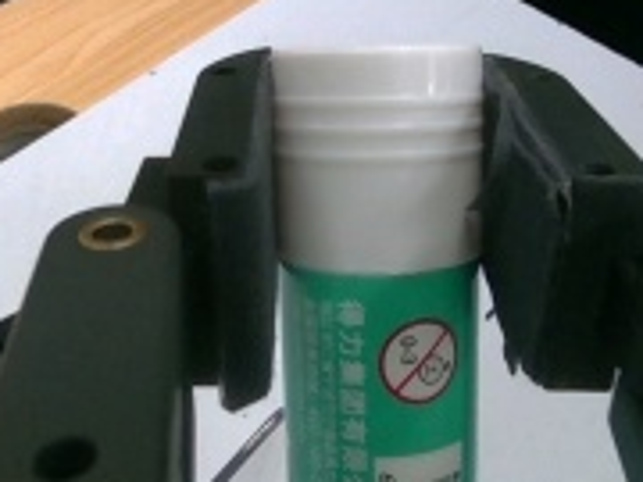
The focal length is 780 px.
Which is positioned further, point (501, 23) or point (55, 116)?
point (501, 23)

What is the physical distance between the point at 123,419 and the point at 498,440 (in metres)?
0.221

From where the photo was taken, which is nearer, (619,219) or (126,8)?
(619,219)

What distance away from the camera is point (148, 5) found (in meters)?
0.391

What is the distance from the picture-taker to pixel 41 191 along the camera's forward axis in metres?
0.285

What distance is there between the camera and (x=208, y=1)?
40.1cm

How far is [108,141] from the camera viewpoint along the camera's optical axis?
0.306m

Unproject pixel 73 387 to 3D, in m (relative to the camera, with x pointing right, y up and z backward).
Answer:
(-0.018, -0.011, -0.058)

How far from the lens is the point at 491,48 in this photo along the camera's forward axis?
38.9 cm

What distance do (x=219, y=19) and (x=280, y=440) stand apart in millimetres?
233

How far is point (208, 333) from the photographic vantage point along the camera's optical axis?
8.3 cm

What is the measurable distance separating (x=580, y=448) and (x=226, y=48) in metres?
0.221

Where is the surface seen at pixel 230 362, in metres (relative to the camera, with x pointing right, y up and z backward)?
(-0.010, -0.013, -0.084)

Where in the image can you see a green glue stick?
(380, 355)

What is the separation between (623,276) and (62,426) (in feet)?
0.184

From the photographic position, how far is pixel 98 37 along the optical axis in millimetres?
368

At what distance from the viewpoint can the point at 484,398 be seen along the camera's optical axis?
0.267m
